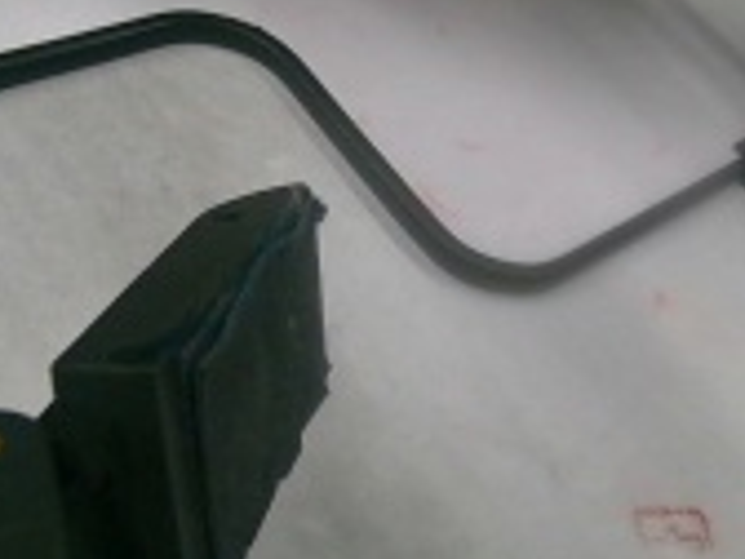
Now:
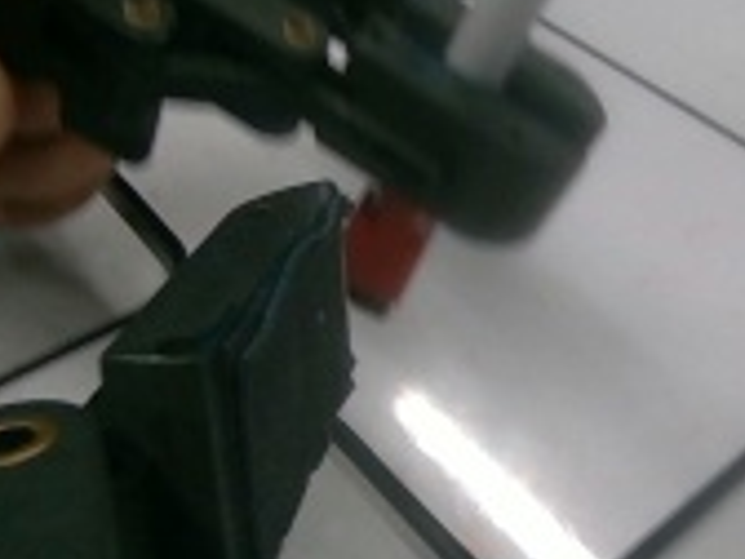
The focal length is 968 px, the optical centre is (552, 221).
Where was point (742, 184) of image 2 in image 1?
out of view
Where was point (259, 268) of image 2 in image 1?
on the gripper
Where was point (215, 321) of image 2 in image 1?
on the gripper
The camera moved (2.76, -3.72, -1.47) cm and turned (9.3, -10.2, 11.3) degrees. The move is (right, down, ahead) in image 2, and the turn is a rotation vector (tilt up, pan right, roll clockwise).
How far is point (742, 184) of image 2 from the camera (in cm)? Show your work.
Same point in image 1: out of view, so can't triangulate
Depth by eye ~ 28.7 cm
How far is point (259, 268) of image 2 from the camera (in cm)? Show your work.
Same point in image 1: it moves with the camera, so can't triangulate
Depth by eye ~ 7.8 cm
